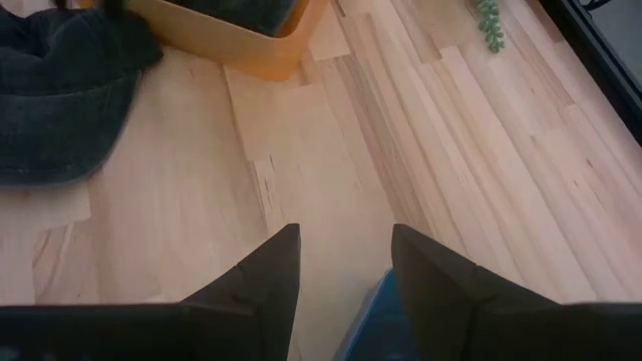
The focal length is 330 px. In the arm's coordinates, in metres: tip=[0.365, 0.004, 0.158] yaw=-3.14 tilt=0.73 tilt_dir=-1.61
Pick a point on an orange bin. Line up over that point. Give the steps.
Orange bin: at (241, 40)
Where the gripper would land: (323, 279)
Offset right in the image ≈ -0.077 m
Offset up in the image ≈ 0.203 m
Image right, in the arm's axes = (cos(yaw), sin(yaw)) = (cos(-3.14), sin(-3.14)) = (-1.000, -0.002)
Image up, in the arm's axes = (-sin(yaw), cos(yaw)) = (0.002, -1.000)
Move = offset right × image right + offset up × image up = -0.077 × (-1.000, -0.002) + 0.203 × (0.002, -1.000) = (0.077, -0.203) m
Target = tip + move = (0.365, 0.004) + (0.077, -0.203) = (0.442, -0.199) m
Distance to move = √(0.077² + (-0.203)²) = 0.217 m
Lined up before the move (within 0.02 m)? 0.217 ≥ 0.02, so no
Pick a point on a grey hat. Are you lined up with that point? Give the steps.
Grey hat: at (60, 95)
Where the gripper would land: (323, 279)
Offset right in the image ≈ -0.224 m
Offset up in the image ≈ 0.143 m
Image right, in the arm's axes = (cos(yaw), sin(yaw)) = (cos(-3.14), sin(-3.14)) = (-1.000, -0.002)
Image up, in the arm's axes = (-sin(yaw), cos(yaw)) = (0.002, -1.000)
Move = offset right × image right + offset up × image up = -0.224 × (-1.000, -0.002) + 0.143 × (0.002, -1.000) = (0.224, -0.143) m
Target = tip + move = (0.365, 0.004) + (0.224, -0.143) = (0.589, -0.139) m
Distance to move = √(0.224² + (-0.143)²) = 0.266 m
Lined up (within 0.02 m)? 0.266 ≥ 0.02, so no
